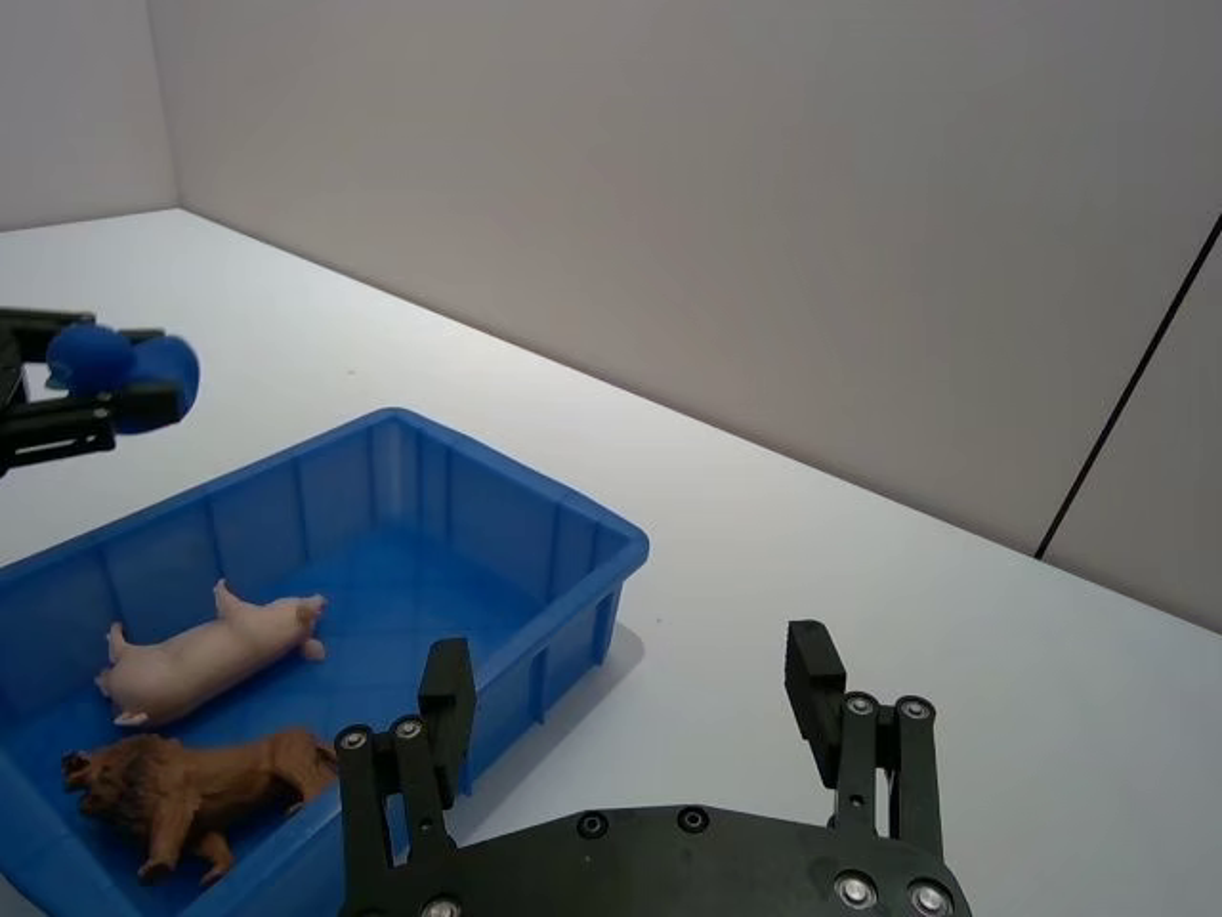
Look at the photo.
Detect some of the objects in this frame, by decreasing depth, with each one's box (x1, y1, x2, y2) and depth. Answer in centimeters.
- blue plastic bin: [0, 411, 647, 917]; 43.9 cm
- pink pig figurine: [95, 579, 325, 726]; 29.8 cm
- brown lion figurine: [61, 730, 336, 886]; 25.0 cm

